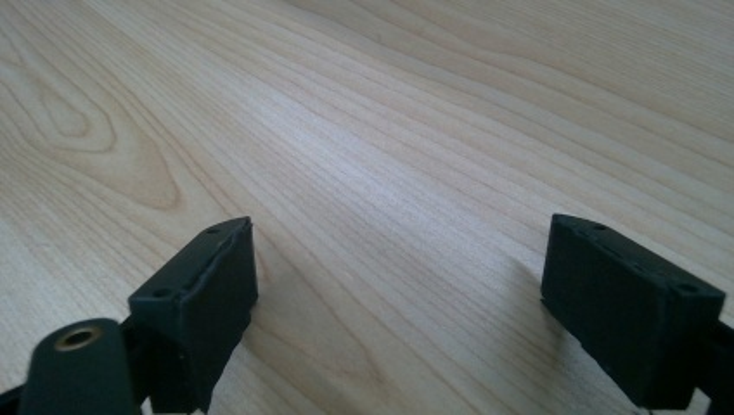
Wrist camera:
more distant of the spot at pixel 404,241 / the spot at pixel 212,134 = spot at pixel 212,134
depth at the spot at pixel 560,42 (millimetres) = 158
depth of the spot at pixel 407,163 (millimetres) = 130
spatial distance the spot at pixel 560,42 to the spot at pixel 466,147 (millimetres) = 72
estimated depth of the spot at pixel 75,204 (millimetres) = 124
